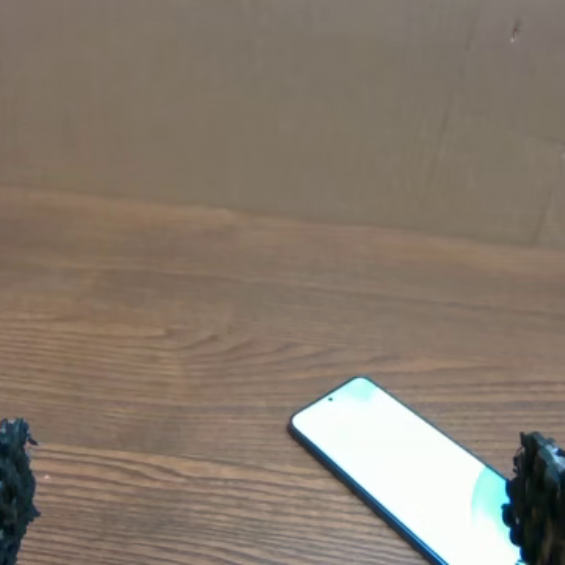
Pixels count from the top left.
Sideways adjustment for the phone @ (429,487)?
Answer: 3.4 inches to the right.
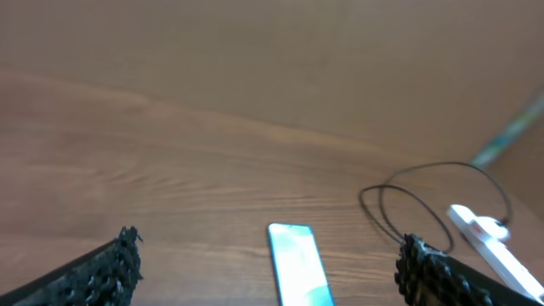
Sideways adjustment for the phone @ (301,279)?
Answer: 1.5 inches to the right.
